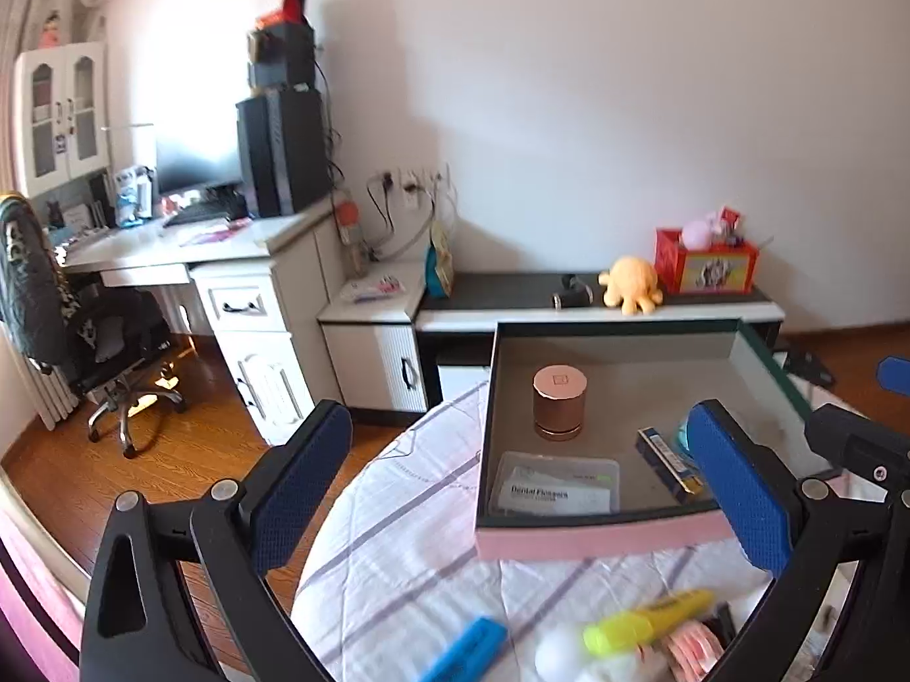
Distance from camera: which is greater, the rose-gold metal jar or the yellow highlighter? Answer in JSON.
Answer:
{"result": "rose-gold metal jar"}
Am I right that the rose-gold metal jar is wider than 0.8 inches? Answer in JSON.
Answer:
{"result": true}
